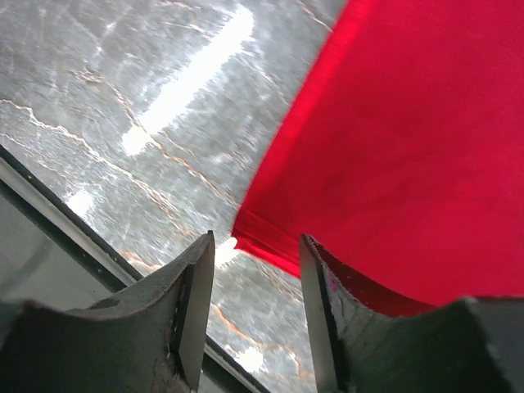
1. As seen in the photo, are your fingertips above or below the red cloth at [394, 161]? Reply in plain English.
In the photo, the fingertips are below the red cloth at [394, 161].
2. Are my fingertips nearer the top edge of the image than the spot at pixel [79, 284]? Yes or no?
Yes.
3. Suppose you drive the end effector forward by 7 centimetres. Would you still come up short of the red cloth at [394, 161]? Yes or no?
No.
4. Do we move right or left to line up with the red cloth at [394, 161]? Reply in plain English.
The side of the gripper that the red cloth at [394, 161] is on is the right.
